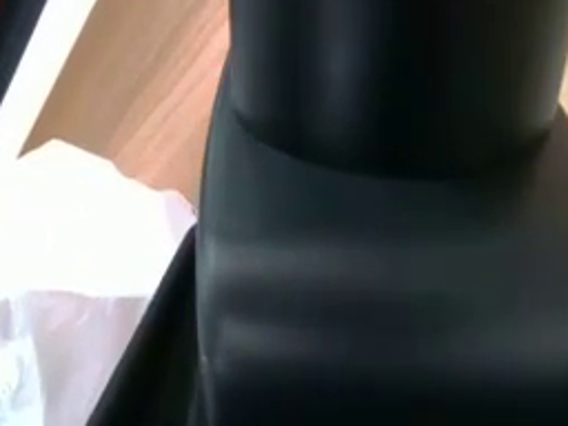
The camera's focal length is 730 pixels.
**Question:** Compute the norm of the vector from point 475,134 to point 540,169. (Unit: centimeters)
**Answer:** 0.8 centimeters.

**Question:** Find the distance between point 120,203 and the camera. (Unit: centimeters)
**Answer:** 27.7 centimeters.

**Question:** For this photo, is point 475,134 or point 78,58 closer to the camera?
**Answer:** Point 475,134.

**Question:** From this vantage point, how far off is point 484,129 (centimeters)?
**Answer:** 6.2 centimeters.

**Question:** Can you tell how far point 540,396 is from the camera (centimeters)?
**Answer:** 5.7 centimeters.

**Question:** Distance of point 489,214 relative to point 484,129 (centimeters)?
**Answer:** 0.7 centimeters.

